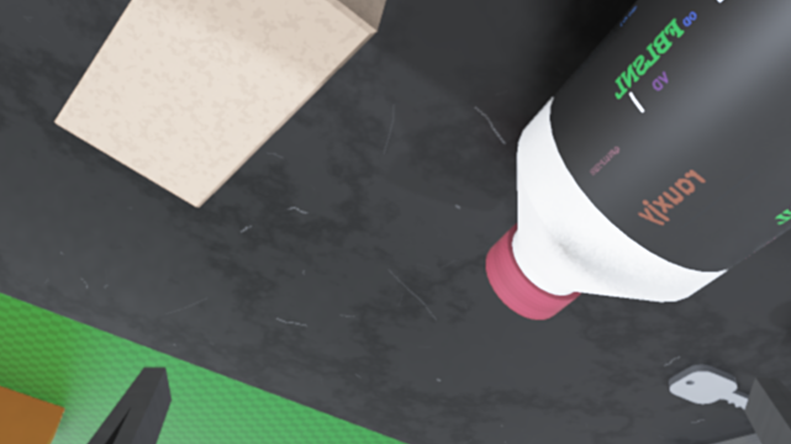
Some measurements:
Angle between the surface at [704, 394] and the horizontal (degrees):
0
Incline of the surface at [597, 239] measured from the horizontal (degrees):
26
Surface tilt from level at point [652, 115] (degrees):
50
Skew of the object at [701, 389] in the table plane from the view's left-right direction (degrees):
25
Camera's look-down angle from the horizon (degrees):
41
